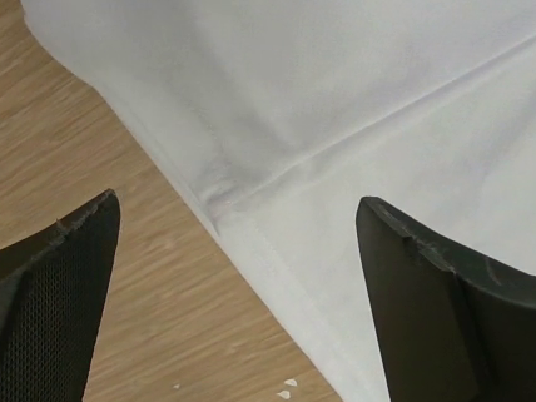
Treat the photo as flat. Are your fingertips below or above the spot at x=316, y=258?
above

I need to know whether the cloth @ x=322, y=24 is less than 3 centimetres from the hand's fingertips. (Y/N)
N

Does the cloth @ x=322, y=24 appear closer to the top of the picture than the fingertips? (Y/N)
Y

